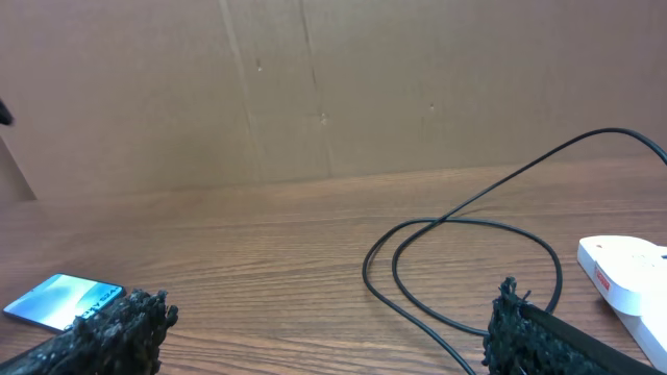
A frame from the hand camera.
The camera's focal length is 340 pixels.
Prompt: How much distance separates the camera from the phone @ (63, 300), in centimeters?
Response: 43.7 cm

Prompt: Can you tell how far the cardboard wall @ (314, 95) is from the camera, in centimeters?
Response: 60.7 cm

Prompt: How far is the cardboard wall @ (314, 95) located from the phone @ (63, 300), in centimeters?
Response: 47.8 cm

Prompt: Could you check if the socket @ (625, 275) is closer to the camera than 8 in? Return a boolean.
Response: false

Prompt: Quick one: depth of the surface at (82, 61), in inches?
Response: 27.0 in

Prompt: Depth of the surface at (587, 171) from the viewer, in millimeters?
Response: 507 mm

